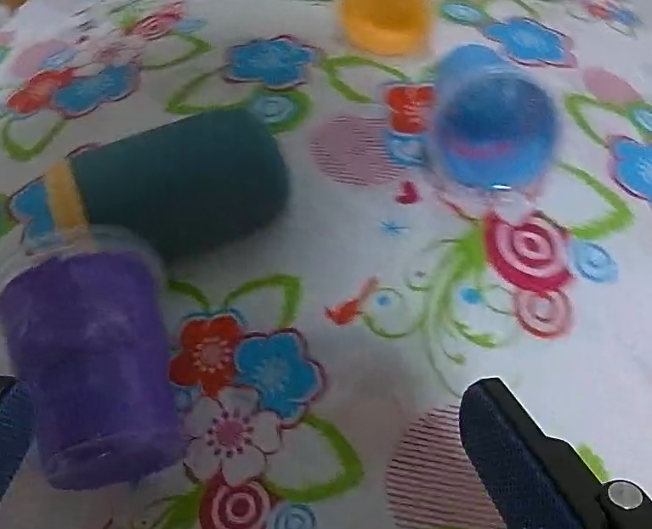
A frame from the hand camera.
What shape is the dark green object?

Roughly a cylinder

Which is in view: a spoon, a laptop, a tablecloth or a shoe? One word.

Tablecloth

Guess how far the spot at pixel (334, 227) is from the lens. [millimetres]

The camera is 270 mm from the spot at pixel (334, 227).

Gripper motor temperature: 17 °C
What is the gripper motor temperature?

The gripper motor temperature is 17 °C.

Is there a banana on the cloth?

No, there isn't.

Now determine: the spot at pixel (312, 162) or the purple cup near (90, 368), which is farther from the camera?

The spot at pixel (312, 162) sits farther back.

